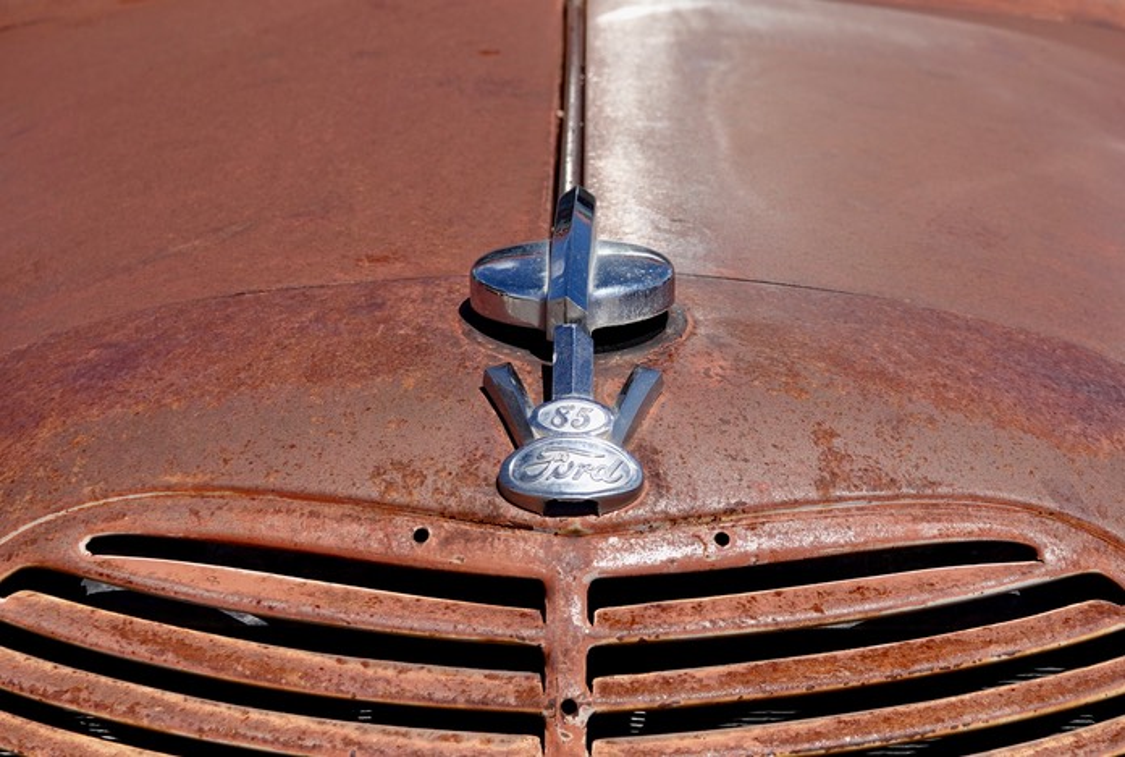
Before I do anything, I need to know how wide the chrome hood ornament is.
a) 9.3 centimetres b) 4.7 centimetres
a
longest dimension the dark grille opening at (855, 694)
a) 13.0 centimetres b) 28.4 centimetres c) 61.9 centimetres
b
Distance of the grille slot at (873, 668) relative to the chrome hood ornament at (568, 316)?
a) 12.2 centimetres b) 54.3 centimetres c) 25.8 centimetres d) 114.6 centimetres
c
